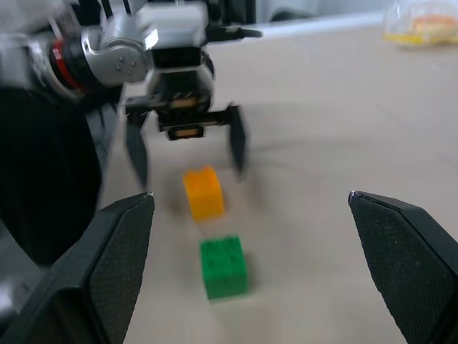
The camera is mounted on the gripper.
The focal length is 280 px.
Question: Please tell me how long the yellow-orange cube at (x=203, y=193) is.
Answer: 1.9 in

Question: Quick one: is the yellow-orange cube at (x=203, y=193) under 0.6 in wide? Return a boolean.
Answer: False

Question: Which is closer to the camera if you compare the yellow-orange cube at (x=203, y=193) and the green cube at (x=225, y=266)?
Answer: The green cube

